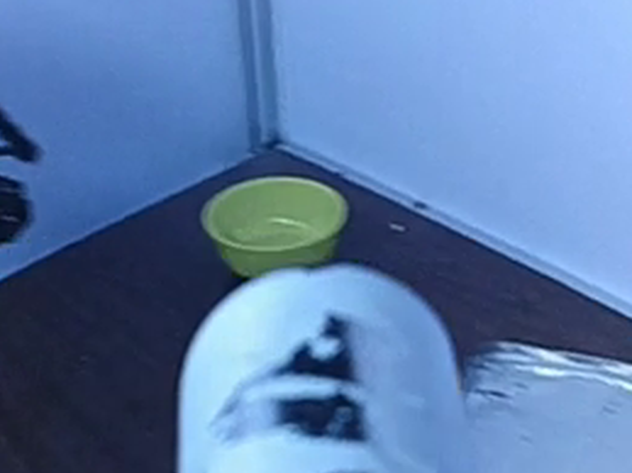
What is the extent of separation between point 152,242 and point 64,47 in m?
0.199

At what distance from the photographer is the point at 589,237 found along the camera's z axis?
26.00 inches

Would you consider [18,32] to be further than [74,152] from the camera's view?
No

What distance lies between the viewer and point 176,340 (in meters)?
0.623

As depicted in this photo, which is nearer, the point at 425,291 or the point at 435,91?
the point at 425,291

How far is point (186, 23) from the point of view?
81.2 centimetres

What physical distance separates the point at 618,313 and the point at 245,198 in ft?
1.077

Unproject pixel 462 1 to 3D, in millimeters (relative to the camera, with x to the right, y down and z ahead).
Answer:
(121, -197, 667)

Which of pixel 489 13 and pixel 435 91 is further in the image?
pixel 435 91

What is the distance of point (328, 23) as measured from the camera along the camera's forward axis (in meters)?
0.800

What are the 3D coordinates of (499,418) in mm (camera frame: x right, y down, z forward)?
(123, 121, 536)

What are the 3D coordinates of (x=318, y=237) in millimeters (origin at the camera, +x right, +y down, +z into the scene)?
(2, 1, 638)

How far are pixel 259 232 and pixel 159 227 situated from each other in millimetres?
105

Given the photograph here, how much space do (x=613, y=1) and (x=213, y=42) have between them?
16.80 inches

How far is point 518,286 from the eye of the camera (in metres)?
0.665

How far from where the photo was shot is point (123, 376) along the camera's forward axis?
58.9 cm

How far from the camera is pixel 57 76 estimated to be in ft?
2.406

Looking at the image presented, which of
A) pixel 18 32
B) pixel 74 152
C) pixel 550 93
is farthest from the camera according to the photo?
pixel 74 152

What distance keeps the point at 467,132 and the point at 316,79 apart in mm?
194

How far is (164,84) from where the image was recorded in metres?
0.821

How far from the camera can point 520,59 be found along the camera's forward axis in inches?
25.45

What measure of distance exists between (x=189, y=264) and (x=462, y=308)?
23.6 centimetres

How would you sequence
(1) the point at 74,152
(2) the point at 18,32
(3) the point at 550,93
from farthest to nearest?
(1) the point at 74,152 > (2) the point at 18,32 > (3) the point at 550,93
